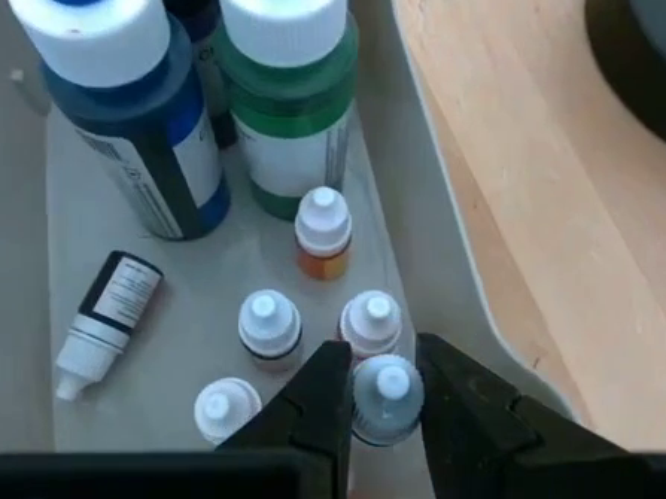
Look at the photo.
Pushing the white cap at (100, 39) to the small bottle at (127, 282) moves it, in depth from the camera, farther
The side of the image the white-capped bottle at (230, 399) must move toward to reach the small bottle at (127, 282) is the left.
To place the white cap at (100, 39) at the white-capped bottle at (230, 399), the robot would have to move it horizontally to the right in the image.
